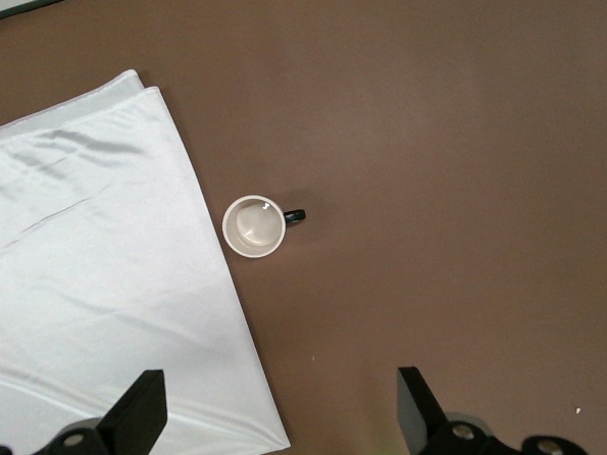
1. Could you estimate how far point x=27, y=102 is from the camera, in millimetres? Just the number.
675
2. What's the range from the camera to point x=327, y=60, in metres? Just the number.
0.654
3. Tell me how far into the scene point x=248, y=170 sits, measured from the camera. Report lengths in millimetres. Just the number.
677
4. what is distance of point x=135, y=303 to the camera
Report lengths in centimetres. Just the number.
70.3
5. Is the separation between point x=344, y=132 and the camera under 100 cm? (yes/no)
yes
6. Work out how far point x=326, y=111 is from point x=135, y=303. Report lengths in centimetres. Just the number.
47.4
